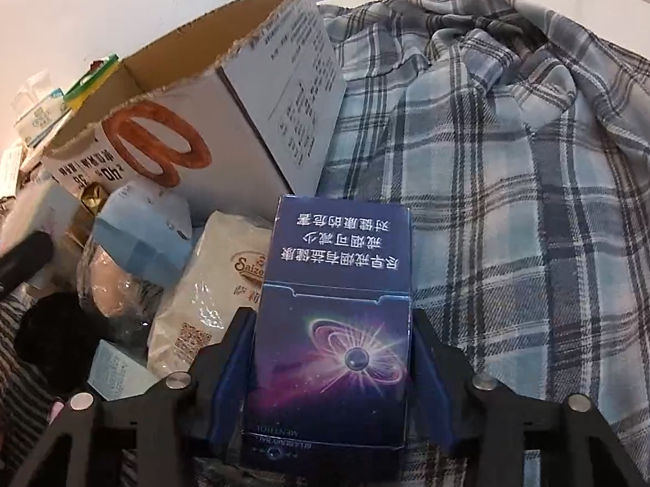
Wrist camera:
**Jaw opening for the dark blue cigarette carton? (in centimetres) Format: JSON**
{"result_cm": 4.9}

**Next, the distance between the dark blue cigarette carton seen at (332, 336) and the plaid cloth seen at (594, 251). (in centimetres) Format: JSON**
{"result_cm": 11.1}

